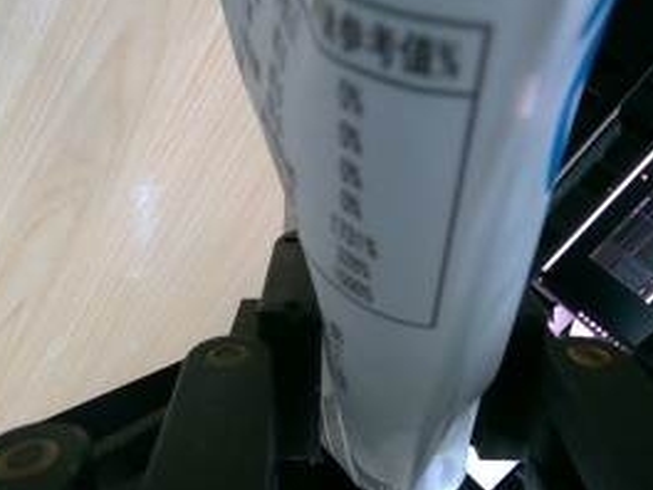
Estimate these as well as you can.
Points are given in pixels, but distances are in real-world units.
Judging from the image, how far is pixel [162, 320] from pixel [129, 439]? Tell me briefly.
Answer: About 39.0 cm apart.
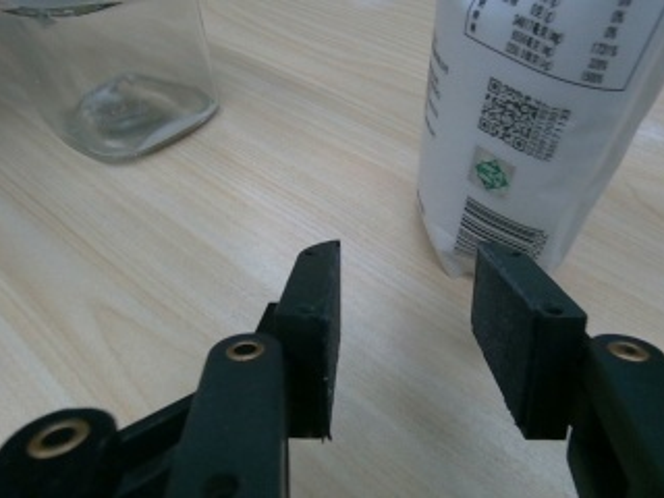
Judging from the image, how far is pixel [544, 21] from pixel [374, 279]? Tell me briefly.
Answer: About 10.3 cm apart.
